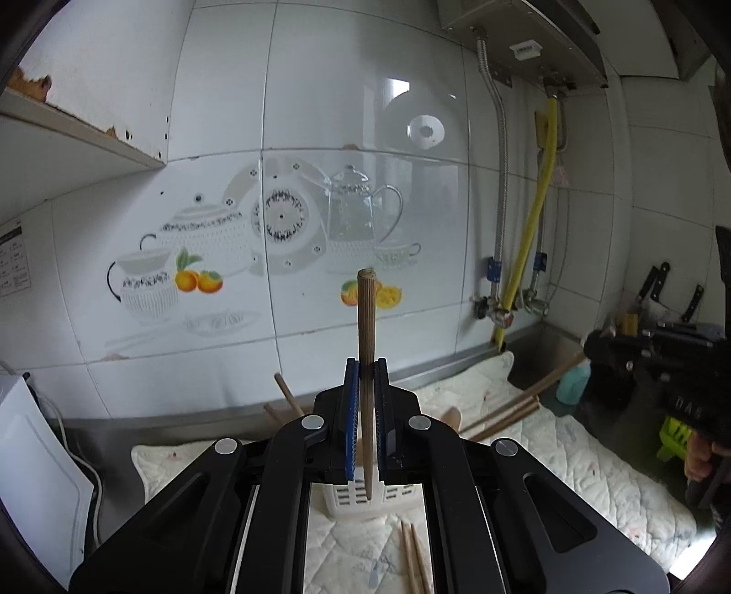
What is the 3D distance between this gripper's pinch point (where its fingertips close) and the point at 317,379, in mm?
321

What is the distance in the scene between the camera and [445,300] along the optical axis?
48.6 cm

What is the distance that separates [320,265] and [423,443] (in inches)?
12.71

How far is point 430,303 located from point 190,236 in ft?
1.252

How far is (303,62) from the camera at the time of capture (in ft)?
0.887

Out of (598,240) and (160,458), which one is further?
(598,240)

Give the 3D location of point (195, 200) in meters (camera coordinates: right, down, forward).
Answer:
(-0.208, -0.115, 0.279)

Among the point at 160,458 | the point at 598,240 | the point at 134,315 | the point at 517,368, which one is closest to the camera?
the point at 134,315

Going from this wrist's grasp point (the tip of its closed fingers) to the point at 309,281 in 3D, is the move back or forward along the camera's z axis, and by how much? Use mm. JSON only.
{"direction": "forward", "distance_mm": 244}

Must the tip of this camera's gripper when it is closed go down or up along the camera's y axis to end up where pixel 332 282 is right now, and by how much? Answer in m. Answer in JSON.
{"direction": "up", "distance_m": 0.053}

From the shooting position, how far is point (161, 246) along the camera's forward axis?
27.5cm

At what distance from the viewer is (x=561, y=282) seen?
0.595 metres

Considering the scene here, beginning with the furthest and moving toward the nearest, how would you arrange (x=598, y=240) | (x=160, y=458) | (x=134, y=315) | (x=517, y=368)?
(x=517, y=368)
(x=598, y=240)
(x=160, y=458)
(x=134, y=315)

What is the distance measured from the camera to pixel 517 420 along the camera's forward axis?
26.3cm

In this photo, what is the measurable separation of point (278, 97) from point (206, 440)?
0.498 m

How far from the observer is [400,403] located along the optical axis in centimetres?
9.1

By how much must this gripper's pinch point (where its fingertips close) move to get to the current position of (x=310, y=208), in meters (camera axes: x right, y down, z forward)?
(-0.074, -0.147, 0.214)

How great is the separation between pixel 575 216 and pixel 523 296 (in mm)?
248

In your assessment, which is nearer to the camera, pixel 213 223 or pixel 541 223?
pixel 213 223

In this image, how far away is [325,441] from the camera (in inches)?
2.97

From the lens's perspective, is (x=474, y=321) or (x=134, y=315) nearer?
(x=134, y=315)

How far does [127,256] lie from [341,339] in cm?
33.2

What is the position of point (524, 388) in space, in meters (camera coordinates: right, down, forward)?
(0.377, 0.224, 0.580)

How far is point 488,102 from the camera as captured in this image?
0.400 meters

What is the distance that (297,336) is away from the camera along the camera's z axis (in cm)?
39.1

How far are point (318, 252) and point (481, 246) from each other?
0.991 feet

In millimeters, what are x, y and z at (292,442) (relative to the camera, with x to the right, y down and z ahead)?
(-21, 41, 70)
